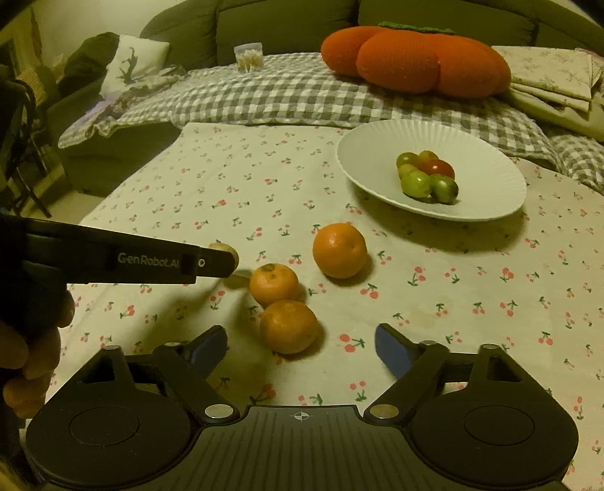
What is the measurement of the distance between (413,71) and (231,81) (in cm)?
36.4

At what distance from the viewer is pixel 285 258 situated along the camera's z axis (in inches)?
9.35

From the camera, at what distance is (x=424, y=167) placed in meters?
0.27

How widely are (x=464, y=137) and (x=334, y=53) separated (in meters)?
0.26

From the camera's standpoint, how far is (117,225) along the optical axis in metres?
0.31

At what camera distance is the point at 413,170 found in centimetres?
24.6

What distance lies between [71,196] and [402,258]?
1.68 m

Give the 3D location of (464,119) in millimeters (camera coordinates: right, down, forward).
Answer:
(244, -214, 336)

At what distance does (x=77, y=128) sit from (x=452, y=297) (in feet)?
4.25

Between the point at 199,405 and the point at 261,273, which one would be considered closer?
the point at 199,405

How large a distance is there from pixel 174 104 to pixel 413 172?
1.829ft

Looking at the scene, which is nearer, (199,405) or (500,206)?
(199,405)

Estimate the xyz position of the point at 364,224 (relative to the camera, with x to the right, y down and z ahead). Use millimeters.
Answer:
(56, -33, 254)

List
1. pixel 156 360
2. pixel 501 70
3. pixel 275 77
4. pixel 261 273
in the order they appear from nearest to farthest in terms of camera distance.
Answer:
pixel 156 360, pixel 261 273, pixel 501 70, pixel 275 77

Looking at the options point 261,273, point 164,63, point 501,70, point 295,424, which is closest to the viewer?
point 295,424

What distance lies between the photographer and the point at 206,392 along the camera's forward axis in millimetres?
64

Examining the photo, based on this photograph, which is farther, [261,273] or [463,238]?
[463,238]

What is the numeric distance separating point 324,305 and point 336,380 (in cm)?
5.8

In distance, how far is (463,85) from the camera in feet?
1.01

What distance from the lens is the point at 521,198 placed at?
20.6 cm

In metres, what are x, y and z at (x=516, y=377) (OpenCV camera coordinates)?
(0.065, 0.035, 0.062)

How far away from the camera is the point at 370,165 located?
28.9cm

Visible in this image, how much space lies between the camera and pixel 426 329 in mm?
179
